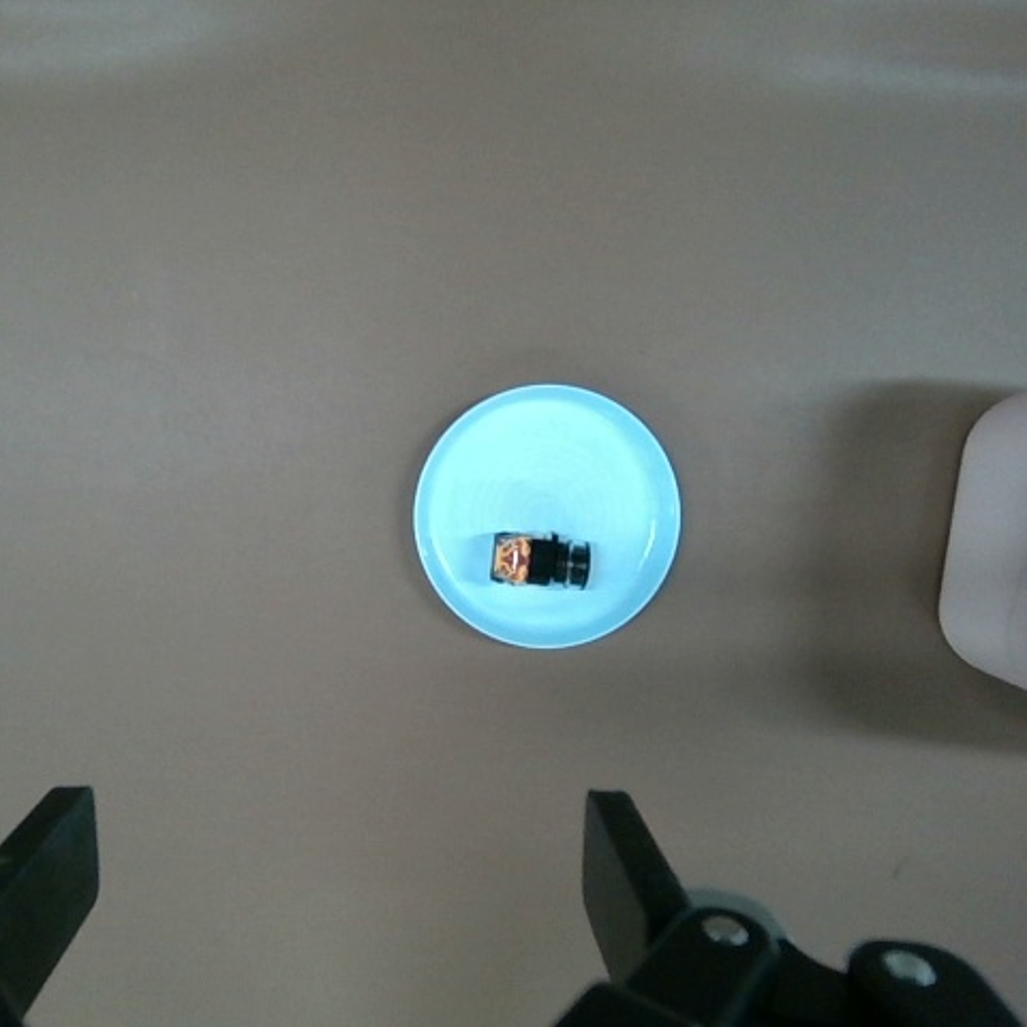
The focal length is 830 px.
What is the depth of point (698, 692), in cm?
60.2
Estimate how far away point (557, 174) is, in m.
0.58
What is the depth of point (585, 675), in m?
0.60
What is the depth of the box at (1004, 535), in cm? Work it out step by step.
Actual size ≈ 18.2 cm
Opposite edges: (1004, 401), (1004, 681)
Apparent size = 681 - 401 = 280 px
Depth = focal length * actual size / apparent size = 830 * 18.2 / 280 = 54.0 cm
